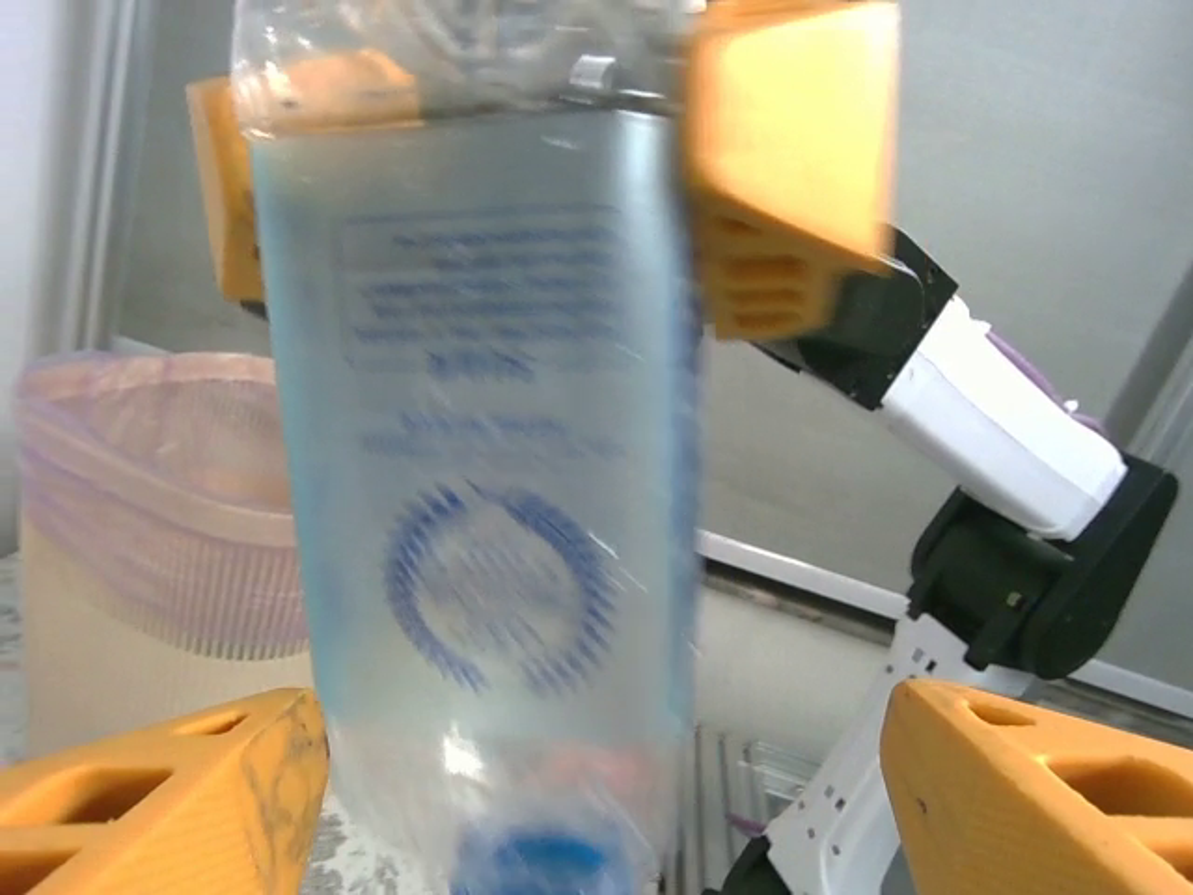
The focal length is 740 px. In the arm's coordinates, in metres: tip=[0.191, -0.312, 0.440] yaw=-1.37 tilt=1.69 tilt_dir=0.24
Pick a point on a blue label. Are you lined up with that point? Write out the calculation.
Blue label: pixel (498, 592)
Going straight down, the gripper lands at: (603, 721)
Gap right in the picture ~ -0.017 m
Gap up in the picture ~ 0.000 m
Picture right, in the arm's axes = (cos(yaw), sin(yaw)) = (cos(-1.37), sin(-1.37)) = (0.199, -0.980)
Picture up, in the arm's axes = (-sin(yaw), cos(yaw)) = (0.980, 0.199)
Move = gap right * picture right + gap up * picture up = -0.017 * (0.199, -0.980) + 0.000 * (0.980, 0.199) = (-0.003, 0.017) m
Goal = tip + move = (0.191, -0.312) + (-0.003, 0.017) = (0.188, -0.295) m
Distance to move = sqrt((-0.003)**2 + 0.017**2) = 0.017 m
Lined up (within 0.02 m)? 0.017 < 0.02, so yes
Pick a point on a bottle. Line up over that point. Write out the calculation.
Bottle: pixel (487, 321)
Going straight down, the gripper lands at: (603, 721)
Gap right in the picture ~ -0.026 m
Gap up in the picture ~ 0.001 m
Picture right, in the arm's axes = (cos(yaw), sin(yaw)) = (cos(-1.37), sin(-1.37)) = (0.199, -0.980)
Picture up, in the arm's axes = (-sin(yaw), cos(yaw)) = (0.980, 0.199)
Move = gap right * picture right + gap up * picture up = -0.026 * (0.199, -0.980) + 0.001 * (0.980, 0.199) = (-0.004, 0.026) m
Goal = tip + move = (0.191, -0.312) + (-0.004, 0.026) = (0.187, -0.286) m
Distance to move = sqrt((-0.004)**2 + 0.026**2) = 0.026 m
Lined up already (within 0.02 m)? 0.026 >= 0.02, so no
